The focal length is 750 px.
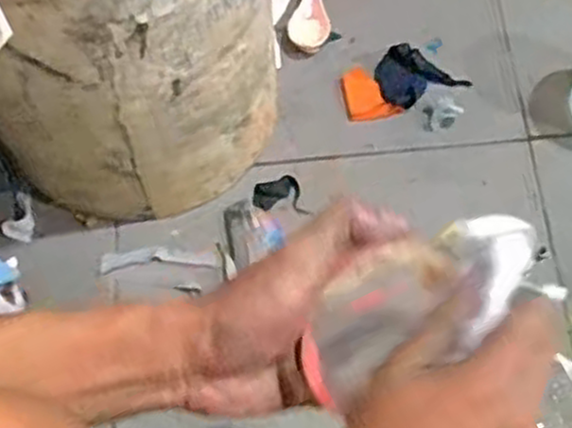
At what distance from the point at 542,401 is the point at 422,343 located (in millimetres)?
318

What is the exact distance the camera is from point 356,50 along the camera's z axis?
0.799m

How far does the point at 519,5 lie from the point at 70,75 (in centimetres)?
49.5

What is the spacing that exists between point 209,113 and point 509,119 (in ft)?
1.005

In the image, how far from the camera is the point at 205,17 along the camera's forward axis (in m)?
0.545

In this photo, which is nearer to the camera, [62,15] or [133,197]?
[62,15]

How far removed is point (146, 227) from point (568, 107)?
427 mm

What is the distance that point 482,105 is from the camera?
74.8 cm

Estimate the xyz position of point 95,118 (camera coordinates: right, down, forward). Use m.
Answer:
(-0.139, -0.068, 0.586)

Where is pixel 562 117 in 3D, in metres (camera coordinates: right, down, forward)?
(0.273, -0.094, 0.737)

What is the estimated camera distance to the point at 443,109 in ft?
2.462

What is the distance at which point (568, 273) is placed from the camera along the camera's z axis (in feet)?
2.204

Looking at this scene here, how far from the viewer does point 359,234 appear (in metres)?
0.337

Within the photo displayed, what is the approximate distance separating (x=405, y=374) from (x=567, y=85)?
526 mm

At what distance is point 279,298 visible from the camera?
327 mm

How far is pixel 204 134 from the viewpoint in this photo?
640 millimetres

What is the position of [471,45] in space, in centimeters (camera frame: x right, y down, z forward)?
(19.2, -17.1, 78.8)

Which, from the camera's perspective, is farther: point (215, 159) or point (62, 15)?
point (215, 159)

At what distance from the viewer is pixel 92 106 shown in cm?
57.2

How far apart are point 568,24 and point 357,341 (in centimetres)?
57.4
